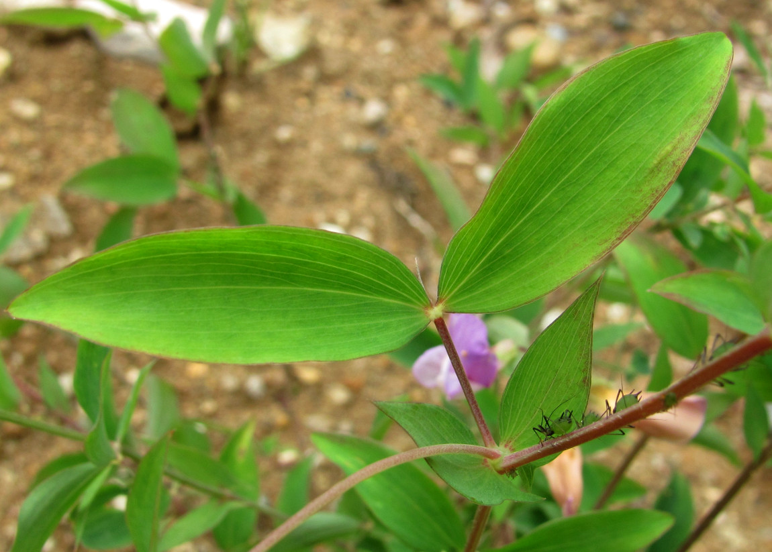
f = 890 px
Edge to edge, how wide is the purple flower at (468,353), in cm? 1.2 centimetres
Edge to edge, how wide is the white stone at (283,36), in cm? 1.7 centimetres
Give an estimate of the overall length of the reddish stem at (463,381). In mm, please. 16 millimetres
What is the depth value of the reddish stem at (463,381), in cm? 10.4 centimetres
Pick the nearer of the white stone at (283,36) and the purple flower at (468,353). the purple flower
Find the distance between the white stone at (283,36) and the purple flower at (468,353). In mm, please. 230 millimetres
